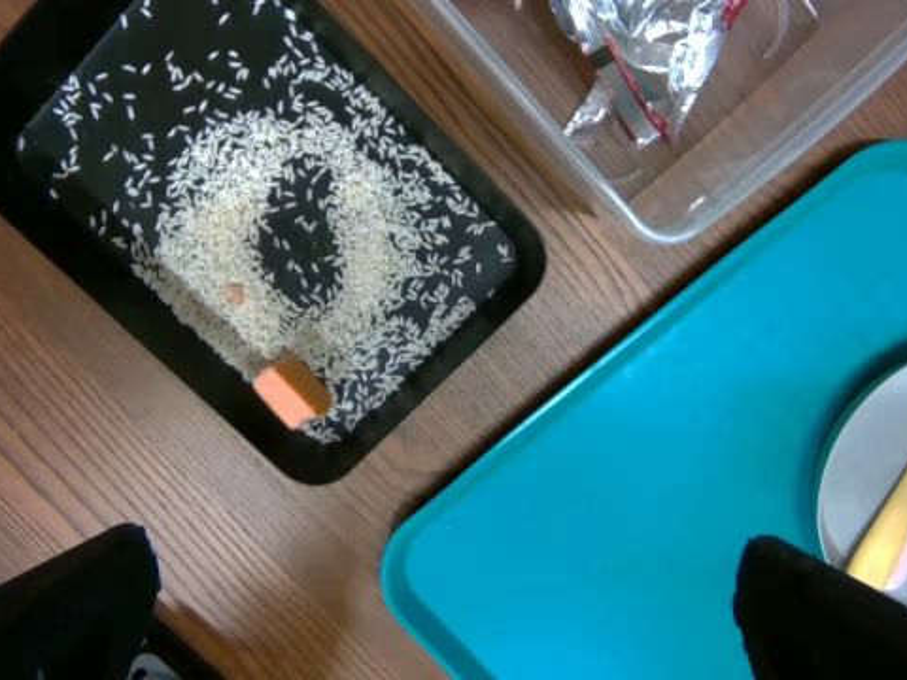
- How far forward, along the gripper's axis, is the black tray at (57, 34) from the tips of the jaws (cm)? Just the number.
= 27.3
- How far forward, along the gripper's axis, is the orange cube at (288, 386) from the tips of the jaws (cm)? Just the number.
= 20.7
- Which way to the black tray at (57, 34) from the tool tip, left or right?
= left
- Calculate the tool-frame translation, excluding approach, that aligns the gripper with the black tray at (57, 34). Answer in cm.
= 19.8 to the left; 7.6 up
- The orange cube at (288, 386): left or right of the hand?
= left
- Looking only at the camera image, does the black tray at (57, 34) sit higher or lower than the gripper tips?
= higher
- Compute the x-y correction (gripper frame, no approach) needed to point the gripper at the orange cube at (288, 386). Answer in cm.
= 8.4 to the left; 9.0 down
